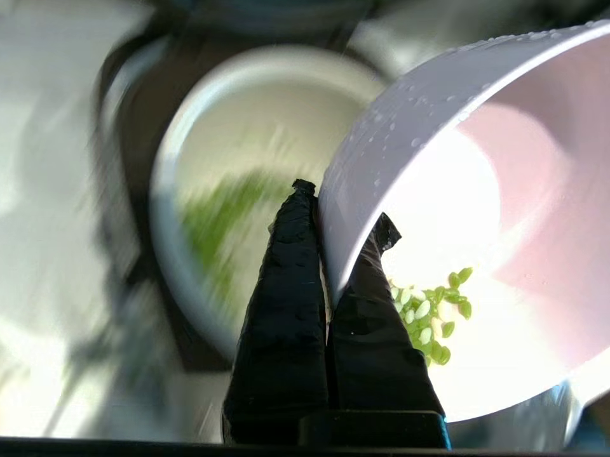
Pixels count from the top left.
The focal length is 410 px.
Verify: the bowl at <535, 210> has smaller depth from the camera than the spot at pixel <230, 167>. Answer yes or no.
yes
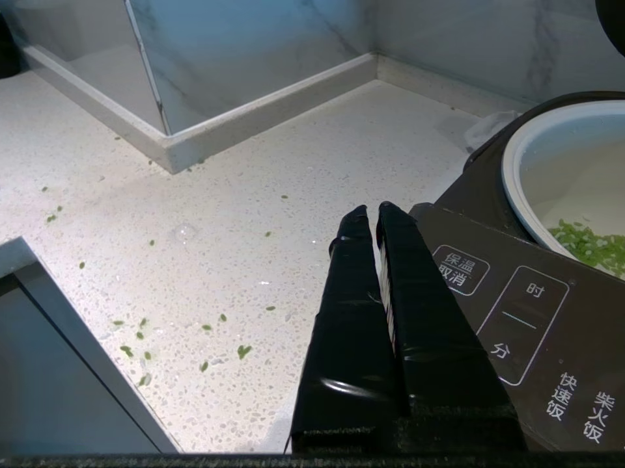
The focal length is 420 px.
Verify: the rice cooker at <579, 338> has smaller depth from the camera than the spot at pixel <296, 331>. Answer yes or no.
yes
